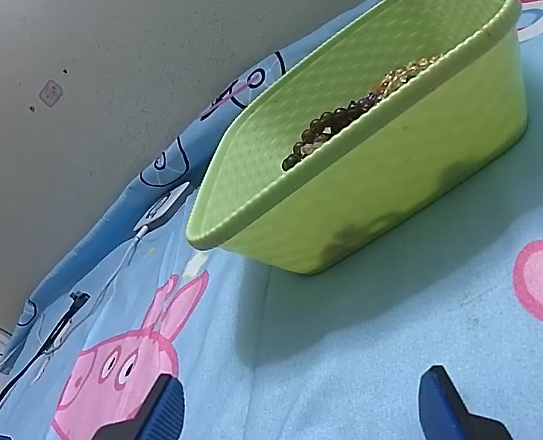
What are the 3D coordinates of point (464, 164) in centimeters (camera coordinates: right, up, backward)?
(7.5, 2.3, -16.7)

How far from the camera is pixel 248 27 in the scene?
1.441 feet

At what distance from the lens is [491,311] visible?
0.122 metres

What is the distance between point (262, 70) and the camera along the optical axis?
43.8 cm

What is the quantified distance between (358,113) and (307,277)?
99 mm

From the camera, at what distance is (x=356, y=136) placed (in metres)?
0.148

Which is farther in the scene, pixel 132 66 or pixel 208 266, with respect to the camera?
pixel 132 66

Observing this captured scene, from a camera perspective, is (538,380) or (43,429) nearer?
(538,380)

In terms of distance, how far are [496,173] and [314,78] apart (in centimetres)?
16.9

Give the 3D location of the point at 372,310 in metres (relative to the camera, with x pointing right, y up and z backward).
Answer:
(0.037, -0.033, -0.163)

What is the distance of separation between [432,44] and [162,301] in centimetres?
26.4

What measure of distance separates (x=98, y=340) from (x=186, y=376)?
0.674 feet

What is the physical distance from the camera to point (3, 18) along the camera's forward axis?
0.444m

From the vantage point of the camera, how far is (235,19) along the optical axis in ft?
1.429

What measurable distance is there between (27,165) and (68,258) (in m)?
0.154

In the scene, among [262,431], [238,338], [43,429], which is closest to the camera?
[262,431]

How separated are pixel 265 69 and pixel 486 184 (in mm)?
316

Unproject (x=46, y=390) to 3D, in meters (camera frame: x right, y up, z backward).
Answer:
(-0.247, -0.178, -0.429)

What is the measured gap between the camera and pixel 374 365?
143 millimetres

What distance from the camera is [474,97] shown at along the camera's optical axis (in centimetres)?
14.5

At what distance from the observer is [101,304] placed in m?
0.471

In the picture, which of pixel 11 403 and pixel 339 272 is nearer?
pixel 339 272

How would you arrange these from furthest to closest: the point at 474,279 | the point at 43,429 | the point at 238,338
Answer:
the point at 43,429 > the point at 238,338 > the point at 474,279
